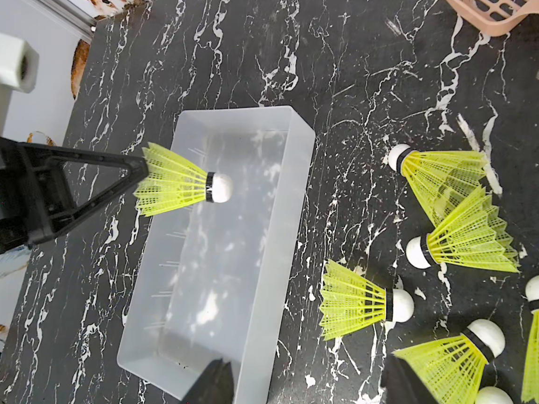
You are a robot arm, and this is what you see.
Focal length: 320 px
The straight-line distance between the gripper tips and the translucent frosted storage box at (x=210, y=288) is 32 centimeters.
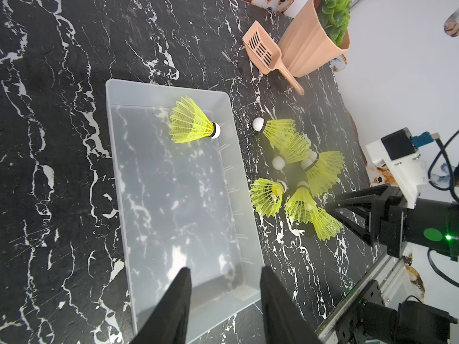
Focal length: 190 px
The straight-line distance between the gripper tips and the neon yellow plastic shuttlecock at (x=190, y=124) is 23 centimeters.
